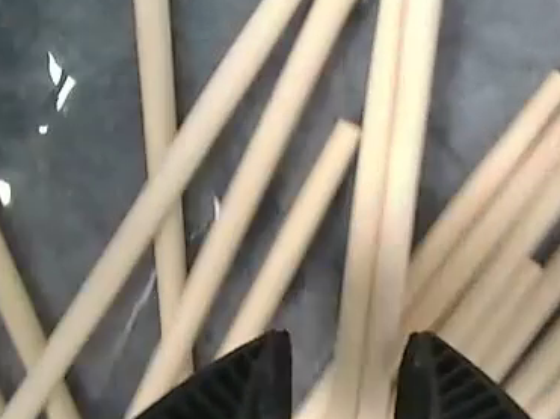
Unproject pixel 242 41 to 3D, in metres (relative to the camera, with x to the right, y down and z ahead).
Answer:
(-0.006, -0.029, 0.121)

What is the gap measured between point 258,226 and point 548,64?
0.201 ft

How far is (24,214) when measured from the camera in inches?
5.35

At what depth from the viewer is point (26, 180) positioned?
0.134 meters

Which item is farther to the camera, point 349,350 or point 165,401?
point 349,350

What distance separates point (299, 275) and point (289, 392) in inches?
0.93

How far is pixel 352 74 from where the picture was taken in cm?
12.4

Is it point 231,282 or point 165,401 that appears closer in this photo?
point 165,401

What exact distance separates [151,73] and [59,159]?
0.083ft

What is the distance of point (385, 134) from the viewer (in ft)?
0.394

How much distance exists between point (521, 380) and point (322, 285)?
4.4 cm

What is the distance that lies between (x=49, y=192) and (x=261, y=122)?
0.143 ft

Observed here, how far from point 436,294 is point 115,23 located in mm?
76

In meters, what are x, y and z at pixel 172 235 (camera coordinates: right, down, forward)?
(-0.020, 0.005, 0.131)

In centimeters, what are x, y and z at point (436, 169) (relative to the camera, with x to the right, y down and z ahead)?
(3.0, -0.8, 12.7)

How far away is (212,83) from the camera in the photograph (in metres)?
0.124

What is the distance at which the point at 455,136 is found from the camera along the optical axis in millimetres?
125

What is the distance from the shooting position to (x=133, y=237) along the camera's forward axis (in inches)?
5.14

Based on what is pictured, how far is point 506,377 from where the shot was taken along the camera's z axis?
0.134m

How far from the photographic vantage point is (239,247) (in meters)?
0.134
